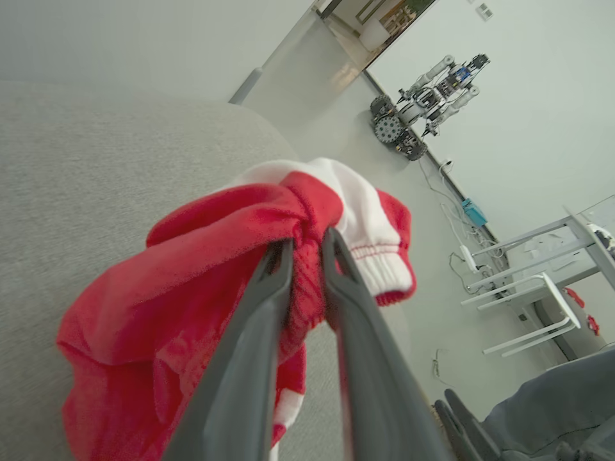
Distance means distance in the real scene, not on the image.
distance from the point at (596, 114) to the point at (600, 115) is roughly 35mm
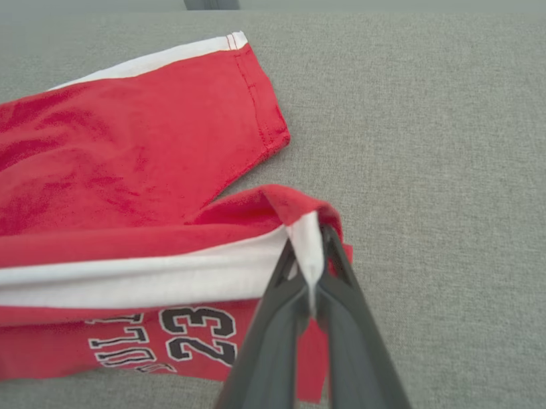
distance from the point at (453, 213) to the point at (534, 258) is roughly 49mm
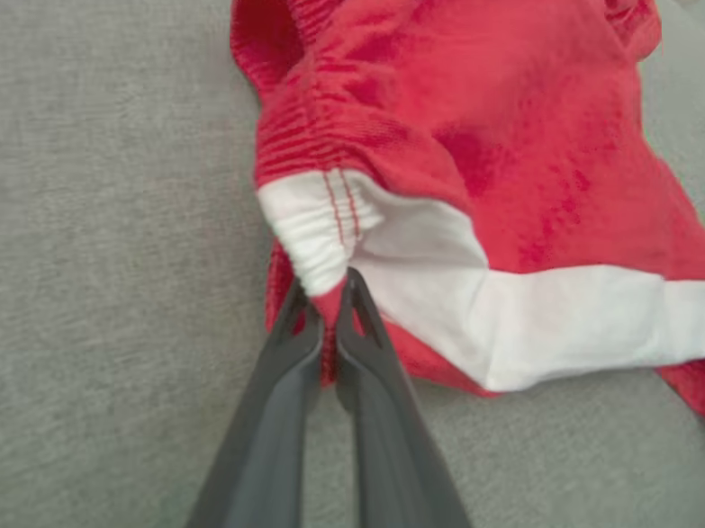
distance from the point at (293, 12) to the point at (75, 460) is roughly 139mm
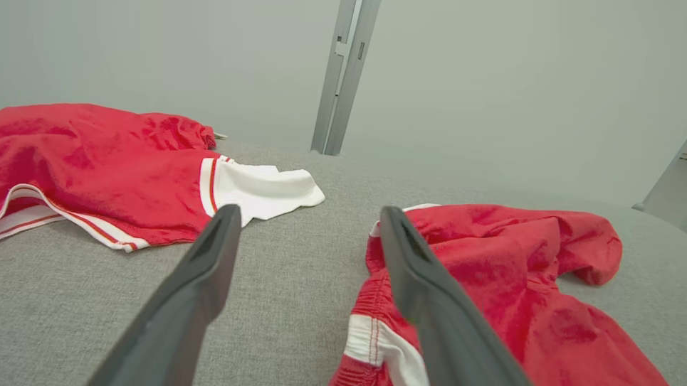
distance from the point at (72, 132) to the point at (285, 107) is roughly 539mm
